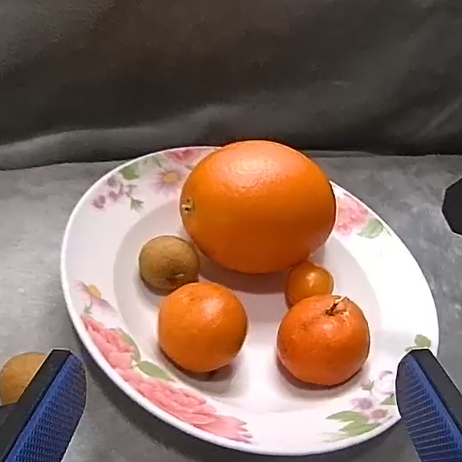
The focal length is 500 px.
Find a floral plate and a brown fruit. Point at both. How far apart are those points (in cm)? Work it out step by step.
Floral plate: at (248, 406), depth ≈ 19.2 cm
Brown fruit: at (168, 261), depth ≈ 22.1 cm
Gap across the image ≈ 6.8 cm
Depth gap = 22.1 − 19.2 = 2.9 cm
Straight-line distance = √(gap across the image² + depth gap²) = √(6.8² + 2.9²) = 7.4 cm
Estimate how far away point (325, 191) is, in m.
0.234
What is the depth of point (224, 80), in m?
0.309
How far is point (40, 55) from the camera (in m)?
0.239
